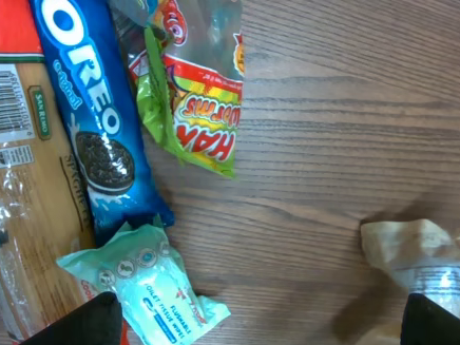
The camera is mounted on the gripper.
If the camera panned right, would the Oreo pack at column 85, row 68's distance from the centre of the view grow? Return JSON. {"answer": "yes"}
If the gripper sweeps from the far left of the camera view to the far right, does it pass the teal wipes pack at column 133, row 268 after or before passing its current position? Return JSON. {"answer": "before"}
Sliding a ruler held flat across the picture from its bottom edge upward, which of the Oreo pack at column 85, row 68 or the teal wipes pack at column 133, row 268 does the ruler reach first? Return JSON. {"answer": "the teal wipes pack"}
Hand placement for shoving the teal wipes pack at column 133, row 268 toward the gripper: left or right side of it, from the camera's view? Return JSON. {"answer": "left"}
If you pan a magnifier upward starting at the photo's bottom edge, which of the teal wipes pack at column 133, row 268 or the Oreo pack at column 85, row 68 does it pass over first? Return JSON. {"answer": "the teal wipes pack"}
